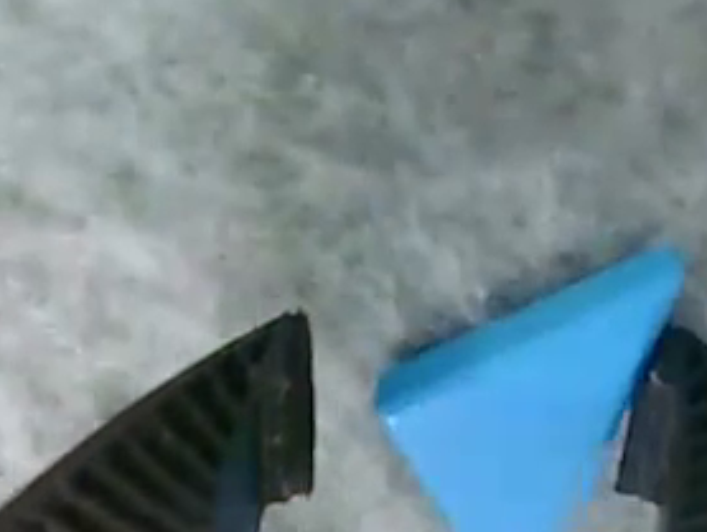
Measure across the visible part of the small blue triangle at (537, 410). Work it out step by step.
Physical size ≈ 2.3 cm
Opposite edges: (411, 356), (609, 442)
Apparent size = √((609 - 411)² + (442 - 356)²) = 216 px
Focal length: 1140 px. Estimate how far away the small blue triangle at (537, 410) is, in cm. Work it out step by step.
Distance = focal length × physical size / apparent size = 1140 × 2.3 / 216 = 12.1 cm
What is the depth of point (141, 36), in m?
0.113
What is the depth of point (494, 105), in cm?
11.4
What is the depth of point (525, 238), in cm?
12.0
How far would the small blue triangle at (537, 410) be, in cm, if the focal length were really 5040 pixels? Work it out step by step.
Distance = focal length × physical size / apparent size = 5040 × 2.3 / 216 = 53.7 cm
